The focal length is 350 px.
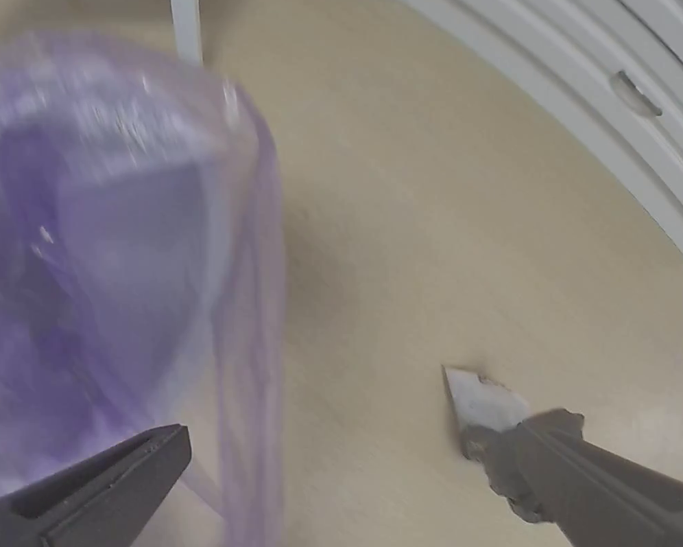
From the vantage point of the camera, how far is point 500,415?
343 mm

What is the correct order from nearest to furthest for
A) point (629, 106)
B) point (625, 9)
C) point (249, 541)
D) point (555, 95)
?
point (249, 541) < point (625, 9) < point (629, 106) < point (555, 95)

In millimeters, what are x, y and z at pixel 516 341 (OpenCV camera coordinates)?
(238, 94, 450)

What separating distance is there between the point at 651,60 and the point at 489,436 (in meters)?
0.631

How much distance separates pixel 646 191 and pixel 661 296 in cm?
21.8

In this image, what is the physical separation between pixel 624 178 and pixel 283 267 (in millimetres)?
715

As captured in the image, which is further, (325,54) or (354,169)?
(325,54)

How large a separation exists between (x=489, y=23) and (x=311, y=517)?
0.830 meters

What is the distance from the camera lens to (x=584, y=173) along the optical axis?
1.959ft

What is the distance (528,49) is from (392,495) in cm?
74.9

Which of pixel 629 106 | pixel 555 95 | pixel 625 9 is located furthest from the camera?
pixel 555 95

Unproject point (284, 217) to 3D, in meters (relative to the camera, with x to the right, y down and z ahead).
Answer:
(-0.069, -0.067, 0.427)

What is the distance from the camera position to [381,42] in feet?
1.862

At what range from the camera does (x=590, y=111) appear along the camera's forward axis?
559mm

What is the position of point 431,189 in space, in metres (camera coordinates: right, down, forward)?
(0.129, -0.119, 0.490)

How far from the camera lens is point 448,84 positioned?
57.3 centimetres

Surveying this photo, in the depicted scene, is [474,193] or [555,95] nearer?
[474,193]

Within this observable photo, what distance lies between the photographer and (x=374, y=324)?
16.26 inches

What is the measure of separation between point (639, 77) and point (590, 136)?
0.542 feet

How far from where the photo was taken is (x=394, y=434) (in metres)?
0.380

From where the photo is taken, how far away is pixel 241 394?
0.360 meters

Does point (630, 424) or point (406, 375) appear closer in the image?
point (406, 375)

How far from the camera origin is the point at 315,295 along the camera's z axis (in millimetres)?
407
